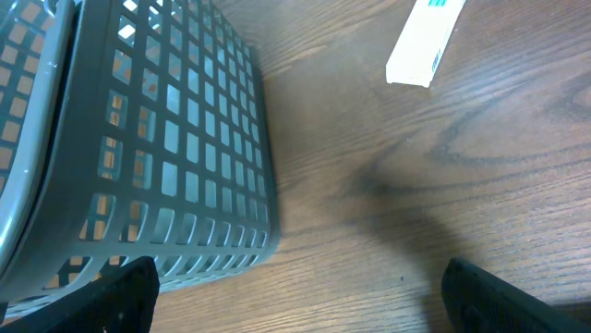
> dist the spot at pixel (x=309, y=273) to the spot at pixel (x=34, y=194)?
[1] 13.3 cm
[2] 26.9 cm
[2] 26.9 cm
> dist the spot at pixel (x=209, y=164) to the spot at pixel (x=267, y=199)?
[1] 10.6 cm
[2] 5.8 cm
[1] 10.6 cm
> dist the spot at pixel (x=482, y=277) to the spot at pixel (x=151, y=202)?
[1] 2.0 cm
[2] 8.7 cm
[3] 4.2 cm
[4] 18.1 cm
[4] 18.1 cm
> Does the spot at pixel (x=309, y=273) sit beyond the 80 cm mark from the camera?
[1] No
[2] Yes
[1] No
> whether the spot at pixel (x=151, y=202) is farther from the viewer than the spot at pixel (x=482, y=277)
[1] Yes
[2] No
[1] Yes
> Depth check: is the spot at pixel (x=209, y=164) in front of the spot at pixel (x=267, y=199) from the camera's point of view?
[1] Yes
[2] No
[1] Yes
